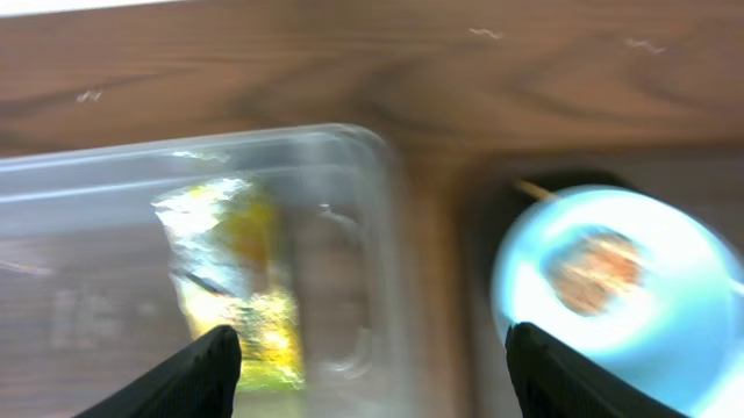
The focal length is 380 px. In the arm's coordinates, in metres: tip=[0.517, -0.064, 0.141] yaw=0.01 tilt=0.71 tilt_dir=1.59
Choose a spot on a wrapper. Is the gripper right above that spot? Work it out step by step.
Wrapper: at (217, 216)
Where the gripper would land: (375, 322)
Offset right in the picture ~ -0.080 m
Offset up in the picture ~ 0.053 m
Picture right, in the arm's axes = (cos(yaw), sin(yaw)) = (cos(0.01), sin(0.01)) = (1.000, 0.010)
Picture up, in the arm's axes = (-sin(yaw), cos(yaw)) = (-0.010, 1.000)
Move = offset right * picture right + offset up * picture up = -0.080 * (1.000, 0.010) + 0.053 * (-0.010, 1.000) = (-0.081, 0.052) m
Target = tip + move = (0.517, -0.064) + (-0.081, 0.052) = (0.436, -0.012) m
Length of the move = sqrt((-0.081)**2 + 0.052**2) = 0.096 m
Lined up (within 0.02 m)? 0.096 >= 0.02, so no
